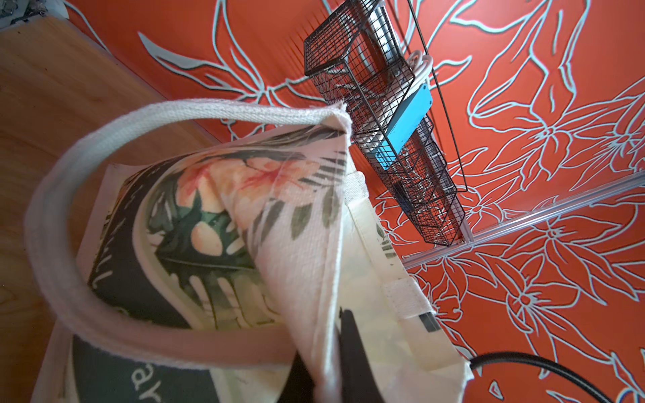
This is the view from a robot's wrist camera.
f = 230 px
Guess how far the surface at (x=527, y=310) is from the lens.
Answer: About 74.2 centimetres from the camera.
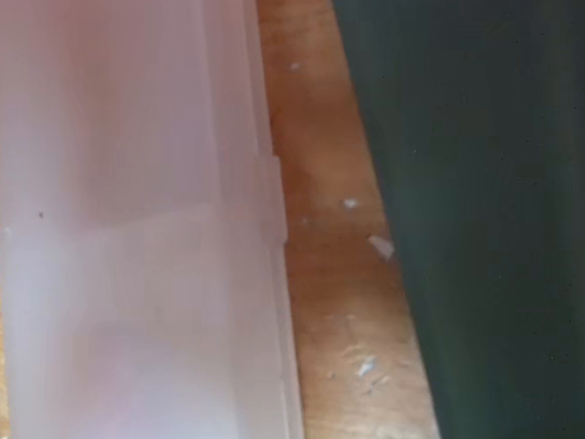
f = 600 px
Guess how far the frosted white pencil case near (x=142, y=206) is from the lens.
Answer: About 12.0 centimetres from the camera.
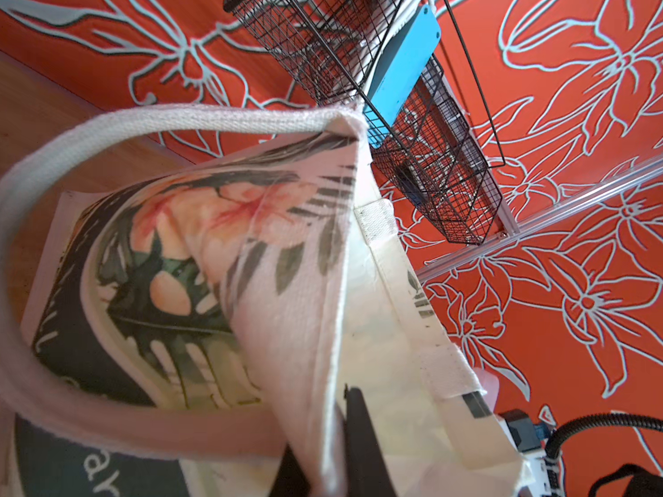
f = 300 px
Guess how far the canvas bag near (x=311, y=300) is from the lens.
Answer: About 8.7 centimetres from the camera.
